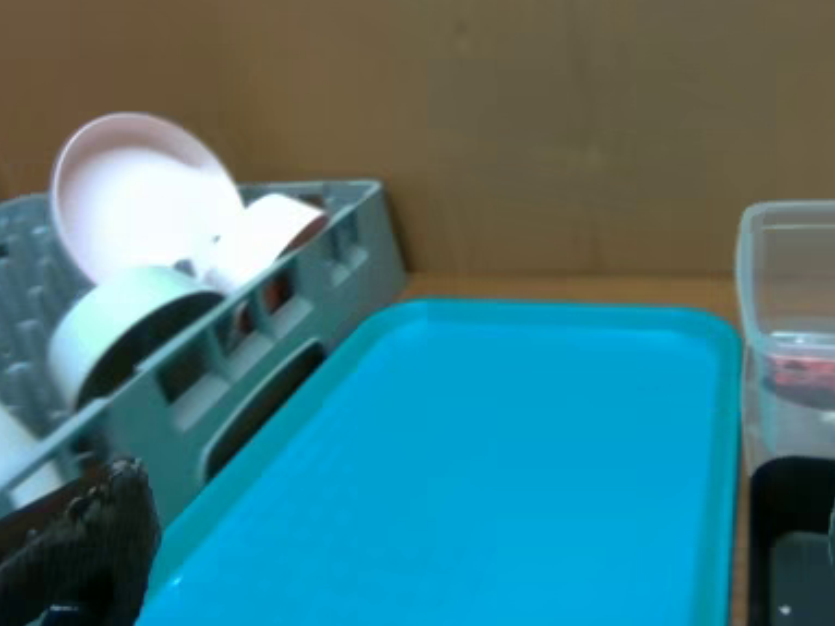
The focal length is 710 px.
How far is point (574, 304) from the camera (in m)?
0.57
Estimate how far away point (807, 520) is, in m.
0.35
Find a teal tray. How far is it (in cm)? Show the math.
Position in the image: (480, 485)
Opposite edges: (225, 467), (735, 467)
Apparent span = 735 − 225 = 510 px
Actual span ≈ 30.9 cm
Distance = focal length × actual span / apparent span = 710 × 30.9 / 510 = 43.0 cm
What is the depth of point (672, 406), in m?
0.46
